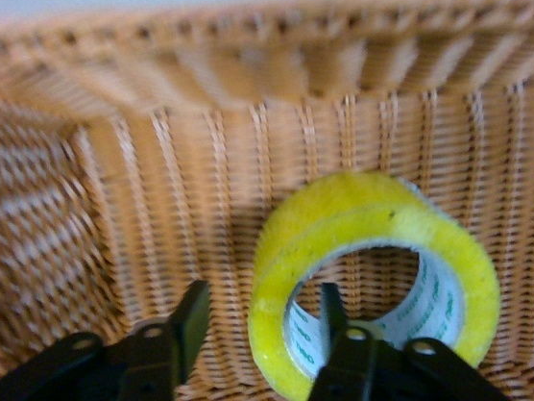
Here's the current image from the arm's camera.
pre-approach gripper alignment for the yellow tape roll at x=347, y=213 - 3.5 centimetres right; 4.7 centimetres up
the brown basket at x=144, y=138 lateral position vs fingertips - 6.2 centimetres left
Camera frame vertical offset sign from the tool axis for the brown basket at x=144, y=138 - Up
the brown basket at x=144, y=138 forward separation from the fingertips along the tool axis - 3.2 centimetres
